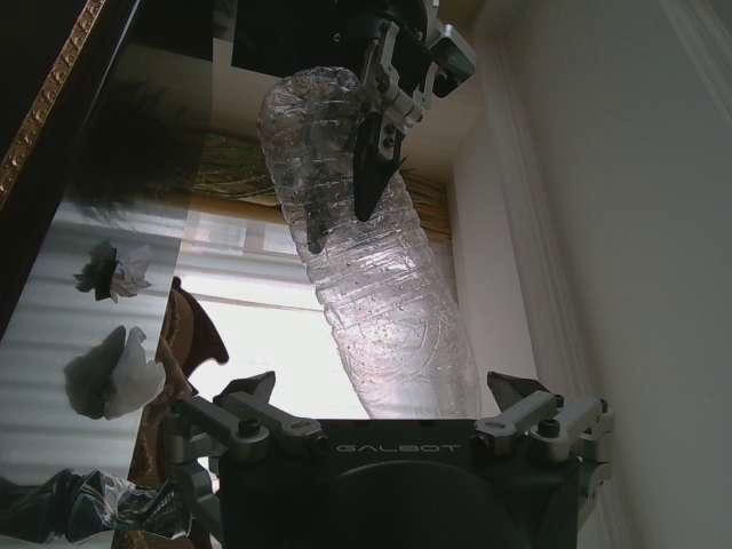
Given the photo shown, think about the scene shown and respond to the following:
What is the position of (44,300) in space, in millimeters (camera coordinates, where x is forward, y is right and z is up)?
(258, -185, -13)

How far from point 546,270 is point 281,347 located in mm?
1504

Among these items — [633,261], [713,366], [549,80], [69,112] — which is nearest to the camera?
[69,112]

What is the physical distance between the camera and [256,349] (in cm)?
255.8

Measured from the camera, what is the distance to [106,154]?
12.94 inches

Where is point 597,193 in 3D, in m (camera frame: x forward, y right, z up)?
(2.094, 1.110, 0.394)

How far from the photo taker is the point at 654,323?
1717 millimetres

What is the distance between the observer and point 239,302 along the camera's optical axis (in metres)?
2.654

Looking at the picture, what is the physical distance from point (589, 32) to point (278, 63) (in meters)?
1.613

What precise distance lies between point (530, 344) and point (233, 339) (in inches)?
62.06

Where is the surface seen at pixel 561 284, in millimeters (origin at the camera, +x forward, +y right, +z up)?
(2225, 994, -34)

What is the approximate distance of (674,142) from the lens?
171.8 cm

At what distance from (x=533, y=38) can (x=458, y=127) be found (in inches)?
27.55

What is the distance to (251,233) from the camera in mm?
2904

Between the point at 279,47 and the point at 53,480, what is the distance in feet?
7.949

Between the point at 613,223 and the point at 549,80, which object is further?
the point at 549,80

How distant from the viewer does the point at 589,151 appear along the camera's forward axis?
85.74 inches

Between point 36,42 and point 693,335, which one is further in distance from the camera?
point 693,335

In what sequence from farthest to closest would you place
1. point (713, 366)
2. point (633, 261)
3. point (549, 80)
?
1. point (549, 80)
2. point (633, 261)
3. point (713, 366)

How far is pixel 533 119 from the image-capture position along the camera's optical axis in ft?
8.821

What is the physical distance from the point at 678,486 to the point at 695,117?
133.2cm

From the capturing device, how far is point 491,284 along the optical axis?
2.495 meters

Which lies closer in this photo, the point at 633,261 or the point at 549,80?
the point at 633,261
